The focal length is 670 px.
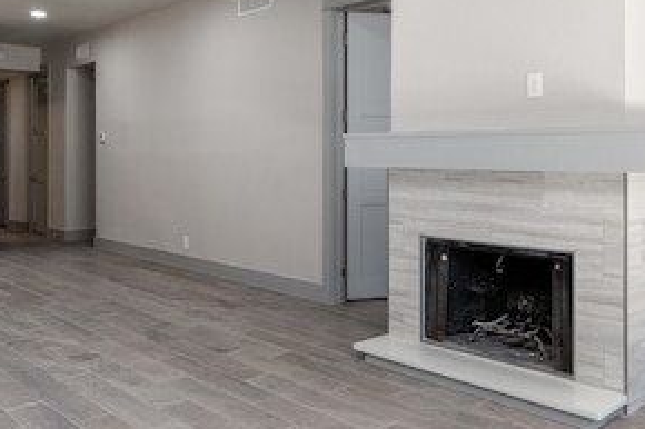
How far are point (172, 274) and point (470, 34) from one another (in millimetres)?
4119

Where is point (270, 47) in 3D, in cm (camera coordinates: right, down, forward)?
(-46, -145, 568)

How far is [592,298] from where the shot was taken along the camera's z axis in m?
3.06

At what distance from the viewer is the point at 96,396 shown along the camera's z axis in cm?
324

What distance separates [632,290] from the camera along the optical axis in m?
3.00

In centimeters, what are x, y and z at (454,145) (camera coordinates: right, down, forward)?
(64, -34, 325)

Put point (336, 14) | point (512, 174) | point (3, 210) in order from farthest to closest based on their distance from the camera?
point (3, 210)
point (336, 14)
point (512, 174)

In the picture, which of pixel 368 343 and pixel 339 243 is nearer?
pixel 368 343

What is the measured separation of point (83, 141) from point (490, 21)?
22.7 ft

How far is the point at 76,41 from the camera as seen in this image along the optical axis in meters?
8.51

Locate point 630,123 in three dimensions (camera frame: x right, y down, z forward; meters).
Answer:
(1.35, -0.41, 2.91)

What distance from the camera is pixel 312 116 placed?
5331 mm

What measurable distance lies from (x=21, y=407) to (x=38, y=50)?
7305mm

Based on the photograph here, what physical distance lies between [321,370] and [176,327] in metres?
1.31

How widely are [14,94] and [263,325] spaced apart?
7.77m

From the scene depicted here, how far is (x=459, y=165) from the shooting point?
10.7ft

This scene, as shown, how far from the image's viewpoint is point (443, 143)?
3297mm

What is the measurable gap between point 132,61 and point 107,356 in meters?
4.48

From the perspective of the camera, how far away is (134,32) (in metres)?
7.37

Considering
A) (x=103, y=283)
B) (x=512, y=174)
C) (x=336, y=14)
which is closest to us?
(x=512, y=174)

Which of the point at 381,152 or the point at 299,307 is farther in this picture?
the point at 299,307

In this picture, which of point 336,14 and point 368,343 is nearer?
point 368,343

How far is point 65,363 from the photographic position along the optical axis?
3.74 metres
